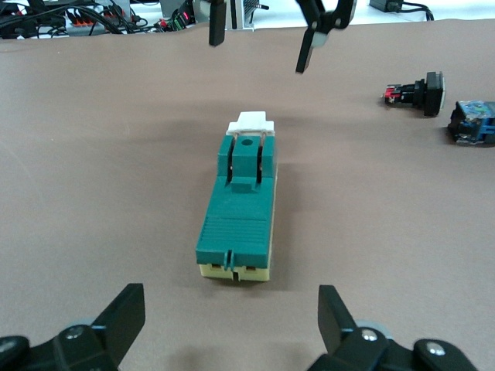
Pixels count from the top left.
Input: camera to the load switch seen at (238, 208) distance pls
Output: It's about 7.8 in away.
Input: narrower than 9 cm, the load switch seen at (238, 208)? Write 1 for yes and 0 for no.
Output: 1
